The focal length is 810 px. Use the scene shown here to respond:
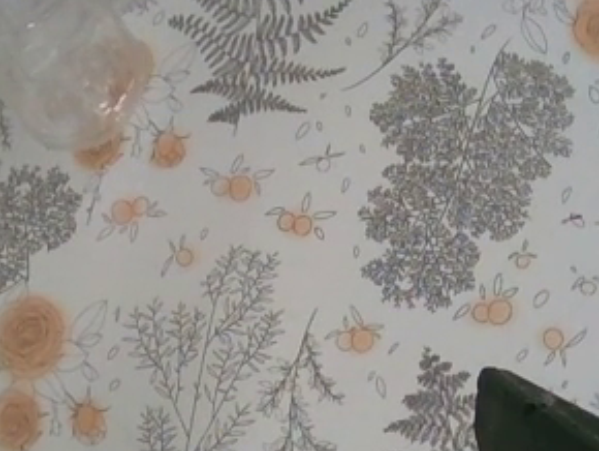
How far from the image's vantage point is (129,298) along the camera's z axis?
0.387m

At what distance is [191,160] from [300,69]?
0.071m

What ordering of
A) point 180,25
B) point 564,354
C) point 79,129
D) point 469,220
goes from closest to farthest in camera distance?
point 564,354 < point 469,220 < point 79,129 < point 180,25

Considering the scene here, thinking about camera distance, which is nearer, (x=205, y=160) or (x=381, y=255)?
(x=381, y=255)

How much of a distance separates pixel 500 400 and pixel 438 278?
234mm

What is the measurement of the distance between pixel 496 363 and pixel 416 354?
34 mm

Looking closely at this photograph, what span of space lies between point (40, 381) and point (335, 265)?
15.4 cm

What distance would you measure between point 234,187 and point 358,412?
124 millimetres

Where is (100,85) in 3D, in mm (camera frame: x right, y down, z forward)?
(-96, -67, 385)

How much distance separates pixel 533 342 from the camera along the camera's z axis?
351mm

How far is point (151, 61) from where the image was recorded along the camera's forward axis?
428 mm

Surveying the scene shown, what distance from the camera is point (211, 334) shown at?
37.5 cm

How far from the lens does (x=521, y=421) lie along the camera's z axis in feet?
0.407

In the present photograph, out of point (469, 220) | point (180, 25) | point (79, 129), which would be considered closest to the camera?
point (469, 220)

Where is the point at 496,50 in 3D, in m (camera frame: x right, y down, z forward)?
(0.091, -0.081, 0.396)

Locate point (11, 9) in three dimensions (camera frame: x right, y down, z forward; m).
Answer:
(-0.111, -0.083, 0.307)

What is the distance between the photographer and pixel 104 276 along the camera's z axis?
393 millimetres

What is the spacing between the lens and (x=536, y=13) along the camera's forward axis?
0.399 meters

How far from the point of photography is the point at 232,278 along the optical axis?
0.382m

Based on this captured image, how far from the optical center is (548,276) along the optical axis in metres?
0.359

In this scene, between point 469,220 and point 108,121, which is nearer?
point 469,220

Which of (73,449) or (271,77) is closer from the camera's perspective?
(73,449)

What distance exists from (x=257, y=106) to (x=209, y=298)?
0.328 ft
